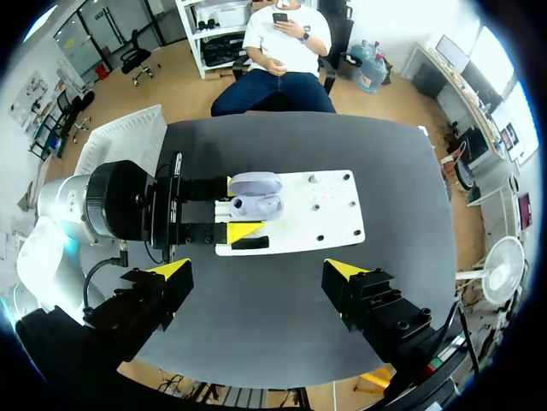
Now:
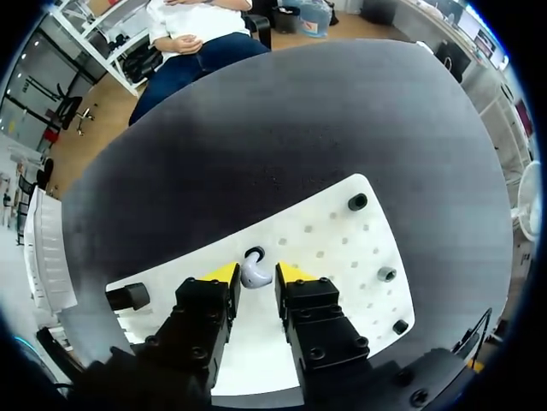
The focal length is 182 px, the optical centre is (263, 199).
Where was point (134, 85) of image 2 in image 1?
[206, 67]
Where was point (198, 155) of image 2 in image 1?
[295, 144]
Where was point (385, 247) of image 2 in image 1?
[352, 197]
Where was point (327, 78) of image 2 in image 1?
[351, 136]
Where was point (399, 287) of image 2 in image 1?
[356, 215]
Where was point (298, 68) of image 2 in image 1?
[341, 128]
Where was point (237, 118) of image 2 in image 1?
[313, 138]
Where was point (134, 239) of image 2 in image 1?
[252, 163]
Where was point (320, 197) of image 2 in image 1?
[334, 173]
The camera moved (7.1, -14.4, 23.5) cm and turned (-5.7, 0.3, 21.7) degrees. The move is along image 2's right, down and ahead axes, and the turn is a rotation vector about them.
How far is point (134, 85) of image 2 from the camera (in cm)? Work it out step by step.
Match in image 1: (206, 67)
Lens distortion: too large to triangulate
Depth ≈ 109.6 cm
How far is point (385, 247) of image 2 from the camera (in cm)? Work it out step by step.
Match in image 1: (352, 197)
Lens distortion: too large to triangulate
Depth ≈ 11.2 cm
